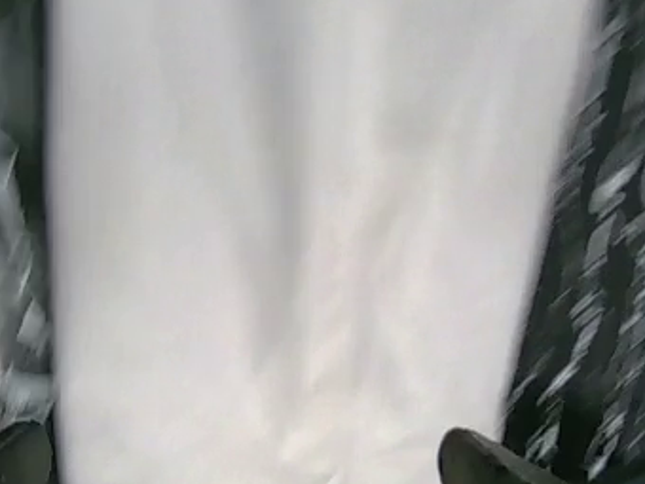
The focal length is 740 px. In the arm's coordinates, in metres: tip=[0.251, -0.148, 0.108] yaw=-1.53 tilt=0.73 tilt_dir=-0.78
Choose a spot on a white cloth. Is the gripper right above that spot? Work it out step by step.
White cloth: pixel (315, 84)
Spot straight below the gripper: (64, 301)
Error right in the picture ≈ 0.092 m
Error up in the picture ≈ 0.062 m
Picture right, in the arm's axes = (cos(yaw), sin(yaw)) = (cos(-1.53), sin(-1.53)) = (0.041, -0.999)
Picture up, in the arm's axes = (-sin(yaw), cos(yaw)) = (0.999, 0.041)
Move = error right × picture right + error up × picture up = 0.092 × (0.041, -0.999) + 0.062 × (0.999, 0.041) = (0.066, -0.089) m
Goal = tip + move = (0.251, -0.148) + (0.066, -0.089) = (0.317, -0.237) m
Distance to move = √(0.066² + (-0.089)²) = 0.111 m
Lined up (within 0.02 m)? 0.111 ≥ 0.02, so no
